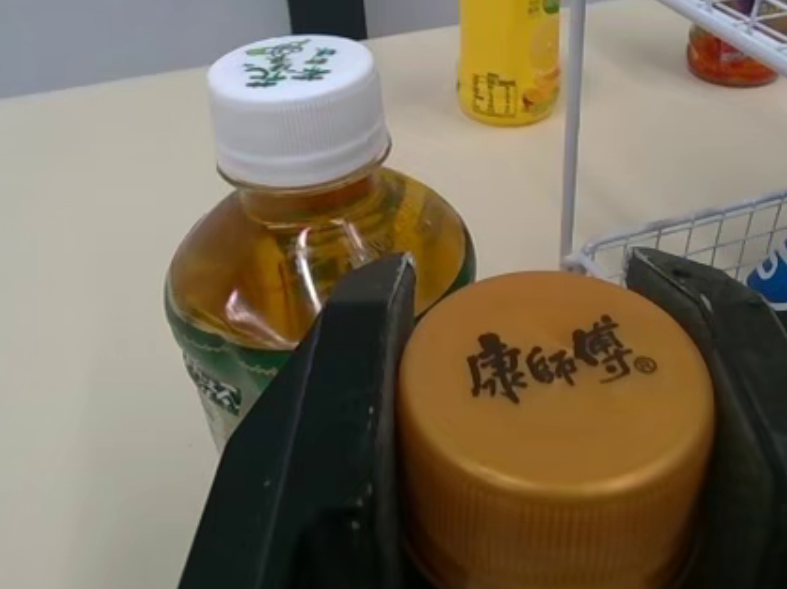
Prompt: Would it be false to say the brown cap at column 556, row 396 is to the left of the white cap at column 296, row 100 from the camera's view?
Response: yes

Prompt: If the only one of the brown cap at column 556, row 396 and the white cap at column 296, row 100 left unmoved is the one nearest the lens, is the white cap at column 296, row 100 left unmoved?
Response: no

Prompt: If the robot visits the brown cap at column 556, row 396 first and then the white cap at column 296, row 100, which way does it travel between them, left or right?
Response: left

